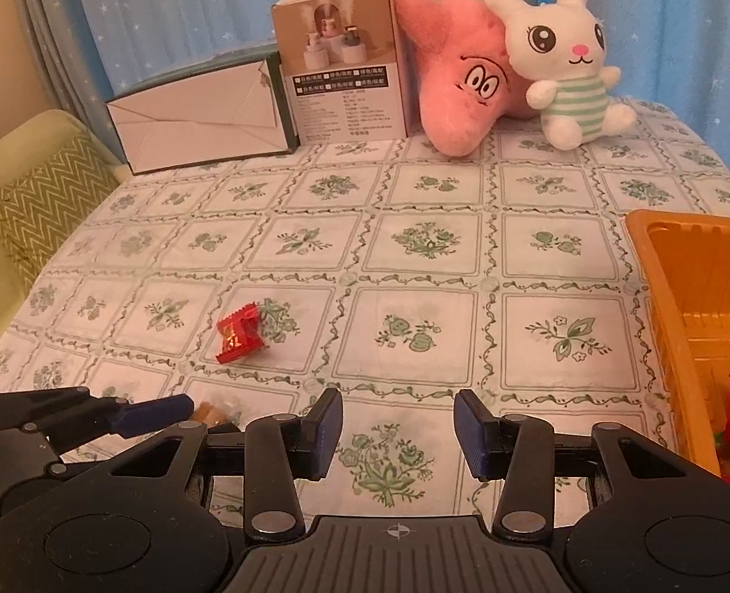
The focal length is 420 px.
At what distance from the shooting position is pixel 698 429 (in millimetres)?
120

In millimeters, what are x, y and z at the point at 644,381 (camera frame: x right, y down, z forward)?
(158, 49, 203)

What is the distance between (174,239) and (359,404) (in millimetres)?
270

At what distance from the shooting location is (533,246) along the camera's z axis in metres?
0.294

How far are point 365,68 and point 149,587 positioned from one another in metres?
0.466

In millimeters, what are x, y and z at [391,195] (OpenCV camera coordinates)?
(23, -89, 373)

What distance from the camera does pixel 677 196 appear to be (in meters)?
0.310

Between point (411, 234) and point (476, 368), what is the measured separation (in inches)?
5.15

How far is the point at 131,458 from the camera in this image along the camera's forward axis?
7.2 centimetres

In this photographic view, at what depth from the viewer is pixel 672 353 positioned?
0.146 meters

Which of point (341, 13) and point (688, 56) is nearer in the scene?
point (341, 13)

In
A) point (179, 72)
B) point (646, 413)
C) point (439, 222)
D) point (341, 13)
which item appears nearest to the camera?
point (646, 413)

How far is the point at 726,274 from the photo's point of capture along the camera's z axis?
20.2 cm

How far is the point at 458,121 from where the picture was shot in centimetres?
37.8

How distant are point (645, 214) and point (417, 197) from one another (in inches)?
7.80

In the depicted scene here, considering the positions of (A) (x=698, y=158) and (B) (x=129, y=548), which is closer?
(B) (x=129, y=548)

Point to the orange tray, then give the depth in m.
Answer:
(684, 268), 0.210 m

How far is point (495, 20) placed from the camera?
371 millimetres
